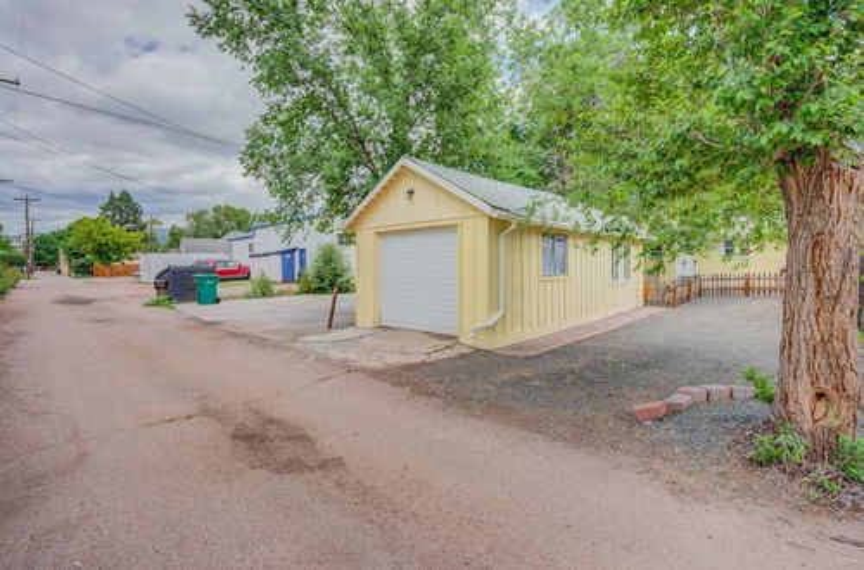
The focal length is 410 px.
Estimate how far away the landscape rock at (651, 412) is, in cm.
432.8
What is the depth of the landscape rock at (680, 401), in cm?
449.0
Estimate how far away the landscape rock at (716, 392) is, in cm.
467.2
